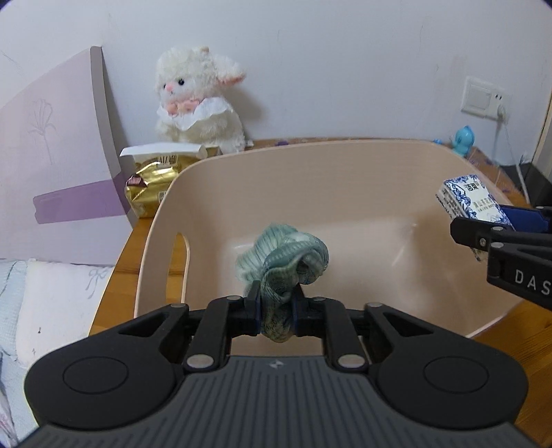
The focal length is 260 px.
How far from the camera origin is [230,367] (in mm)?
58

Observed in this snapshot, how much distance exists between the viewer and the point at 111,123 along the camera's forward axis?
1.563ft

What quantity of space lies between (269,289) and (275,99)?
0.449 metres

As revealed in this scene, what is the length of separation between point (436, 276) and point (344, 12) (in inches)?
18.28

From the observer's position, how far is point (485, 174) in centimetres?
41.1

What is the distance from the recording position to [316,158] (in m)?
0.255

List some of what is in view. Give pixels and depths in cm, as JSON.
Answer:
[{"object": "open beige plastic basket", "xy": [345, 162], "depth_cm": 26.1}, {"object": "gold packet", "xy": [152, 179], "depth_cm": 34.1}, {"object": "bunched green cloth", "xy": [283, 262], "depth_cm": 12.5}, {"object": "lilac board", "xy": [59, 165], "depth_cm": 43.8}, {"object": "white plush lamb", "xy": [197, 103], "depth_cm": 36.4}]

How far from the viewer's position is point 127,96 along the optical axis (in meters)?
0.440

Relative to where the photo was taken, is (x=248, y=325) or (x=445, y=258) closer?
(x=248, y=325)

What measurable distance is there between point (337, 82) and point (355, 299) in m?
0.409

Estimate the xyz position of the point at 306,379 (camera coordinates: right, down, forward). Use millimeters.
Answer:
(7, 37, 54)

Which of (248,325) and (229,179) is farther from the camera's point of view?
(229,179)

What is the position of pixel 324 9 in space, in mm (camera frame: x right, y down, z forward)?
(86, -394, 339)

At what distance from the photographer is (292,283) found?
0.125 metres

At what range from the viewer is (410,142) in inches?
9.91

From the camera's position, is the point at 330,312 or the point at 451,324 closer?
the point at 330,312

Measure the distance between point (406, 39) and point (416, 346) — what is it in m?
0.549

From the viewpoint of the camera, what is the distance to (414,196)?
0.957ft
